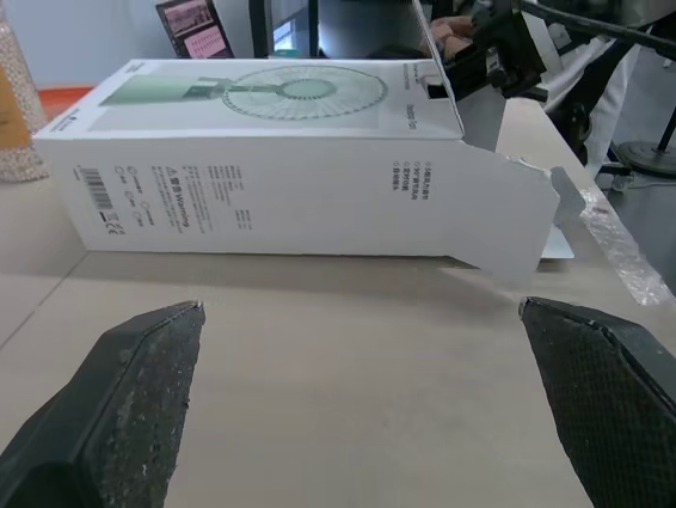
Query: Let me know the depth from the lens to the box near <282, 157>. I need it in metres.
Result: 0.262 m
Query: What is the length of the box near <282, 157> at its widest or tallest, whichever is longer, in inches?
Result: 11.1 in
